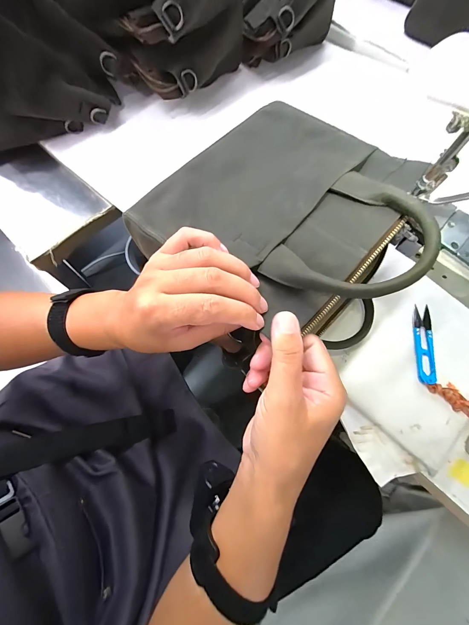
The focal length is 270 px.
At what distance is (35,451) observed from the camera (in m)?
0.31

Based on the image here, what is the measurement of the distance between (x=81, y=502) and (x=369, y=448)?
34.7cm

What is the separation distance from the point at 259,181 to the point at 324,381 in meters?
0.21

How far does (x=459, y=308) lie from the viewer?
13.77 inches

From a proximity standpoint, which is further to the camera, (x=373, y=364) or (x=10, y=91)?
(x=10, y=91)

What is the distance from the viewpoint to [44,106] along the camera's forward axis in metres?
0.41

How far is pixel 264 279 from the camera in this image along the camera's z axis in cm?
24.1

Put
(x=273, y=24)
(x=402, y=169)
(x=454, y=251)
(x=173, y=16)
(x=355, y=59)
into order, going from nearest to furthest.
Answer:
(x=454, y=251) < (x=402, y=169) < (x=173, y=16) < (x=273, y=24) < (x=355, y=59)

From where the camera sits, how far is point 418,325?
34.4cm

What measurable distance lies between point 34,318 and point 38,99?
358 mm

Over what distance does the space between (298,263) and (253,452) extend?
156 mm

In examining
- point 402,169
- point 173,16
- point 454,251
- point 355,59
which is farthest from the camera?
point 355,59

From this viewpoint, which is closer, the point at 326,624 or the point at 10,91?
the point at 10,91

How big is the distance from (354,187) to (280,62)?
1.523 ft

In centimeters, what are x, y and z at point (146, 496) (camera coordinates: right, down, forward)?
(-11.6, 24.4, 35.6)

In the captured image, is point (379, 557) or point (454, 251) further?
point (379, 557)

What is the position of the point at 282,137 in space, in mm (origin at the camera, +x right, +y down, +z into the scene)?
(53, -193, 297)

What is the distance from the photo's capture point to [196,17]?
15.19 inches

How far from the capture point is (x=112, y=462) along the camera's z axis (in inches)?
13.63

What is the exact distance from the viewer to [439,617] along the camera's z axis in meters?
0.44

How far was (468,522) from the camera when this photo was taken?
1.005 ft

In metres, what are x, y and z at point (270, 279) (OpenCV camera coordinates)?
(0.031, -0.029, 0.238)

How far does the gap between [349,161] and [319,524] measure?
21.60 inches
